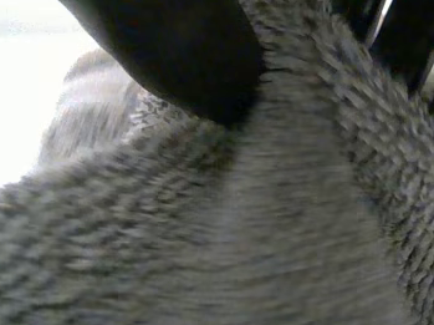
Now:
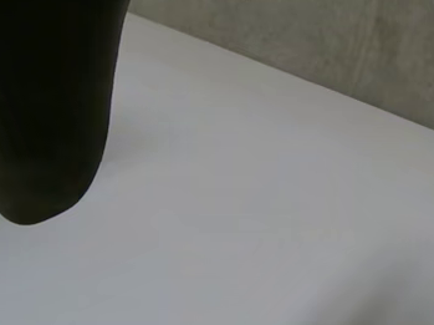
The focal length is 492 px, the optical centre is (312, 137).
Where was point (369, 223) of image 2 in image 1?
out of view
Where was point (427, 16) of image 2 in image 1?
out of view
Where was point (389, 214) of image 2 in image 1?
out of view
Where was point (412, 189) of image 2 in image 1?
out of view
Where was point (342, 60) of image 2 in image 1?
out of view
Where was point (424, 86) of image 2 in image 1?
out of view
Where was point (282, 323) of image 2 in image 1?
out of view
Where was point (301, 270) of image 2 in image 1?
out of view
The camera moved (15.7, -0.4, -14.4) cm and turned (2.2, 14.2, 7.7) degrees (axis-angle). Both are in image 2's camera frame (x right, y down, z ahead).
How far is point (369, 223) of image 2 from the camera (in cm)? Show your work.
Match in image 1: out of view, so can't triangulate
Estimated depth ≈ 44.5 cm
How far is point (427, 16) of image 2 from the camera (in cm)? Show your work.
Match in image 1: out of view, so can't triangulate
Estimated depth ≈ 63.6 cm
